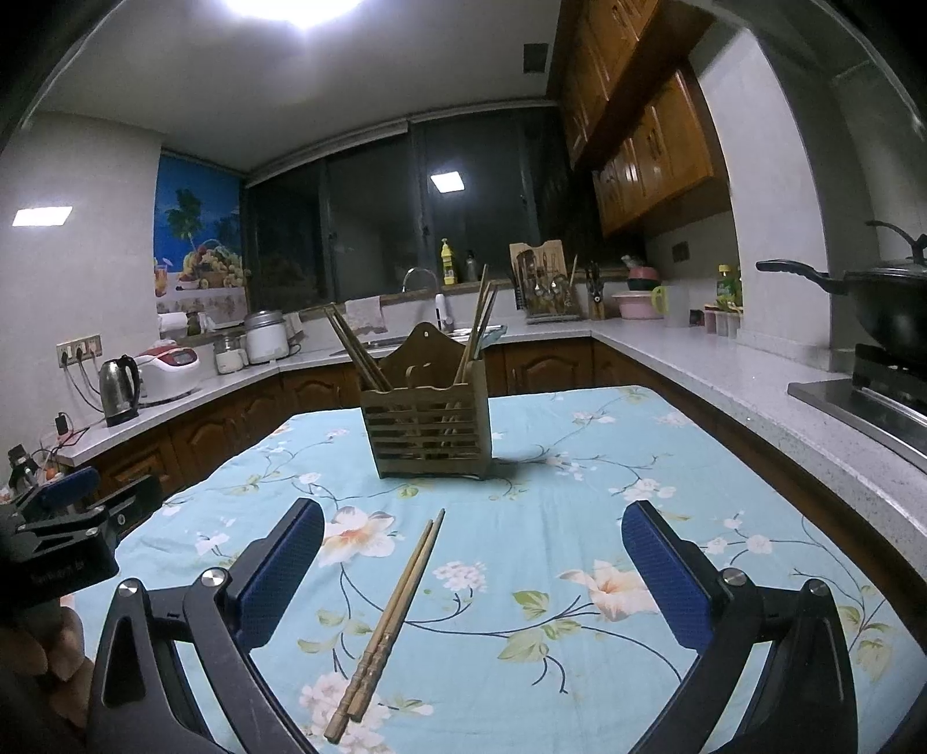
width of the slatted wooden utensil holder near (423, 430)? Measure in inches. 6 in
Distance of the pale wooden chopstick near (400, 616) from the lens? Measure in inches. 9 in
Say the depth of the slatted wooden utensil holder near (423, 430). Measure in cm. 42 cm
